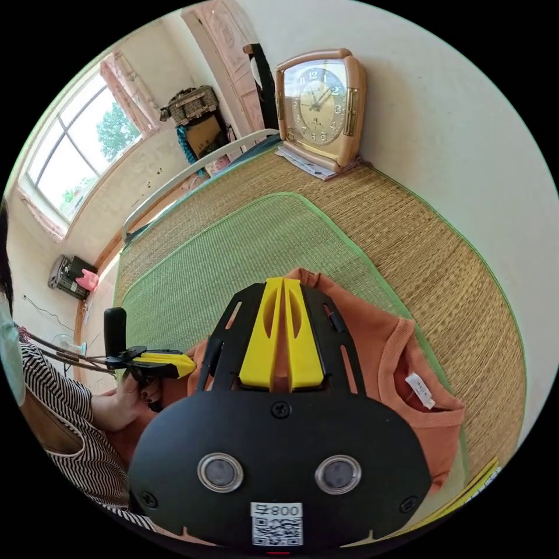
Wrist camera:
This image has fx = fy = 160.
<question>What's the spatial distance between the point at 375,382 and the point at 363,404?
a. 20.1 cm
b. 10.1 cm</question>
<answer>a</answer>
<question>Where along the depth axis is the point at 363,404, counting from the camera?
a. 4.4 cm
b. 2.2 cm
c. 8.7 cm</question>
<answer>a</answer>
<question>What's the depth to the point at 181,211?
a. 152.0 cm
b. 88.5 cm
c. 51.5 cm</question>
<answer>c</answer>
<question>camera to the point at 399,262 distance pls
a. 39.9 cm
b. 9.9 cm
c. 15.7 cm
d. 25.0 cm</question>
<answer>d</answer>
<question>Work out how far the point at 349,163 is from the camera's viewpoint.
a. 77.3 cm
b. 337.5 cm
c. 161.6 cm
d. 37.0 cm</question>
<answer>d</answer>
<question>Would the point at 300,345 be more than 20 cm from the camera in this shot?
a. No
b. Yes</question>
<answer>a</answer>
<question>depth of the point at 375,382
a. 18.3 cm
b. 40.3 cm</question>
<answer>a</answer>
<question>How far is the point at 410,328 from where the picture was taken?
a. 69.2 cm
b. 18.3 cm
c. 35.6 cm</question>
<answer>b</answer>
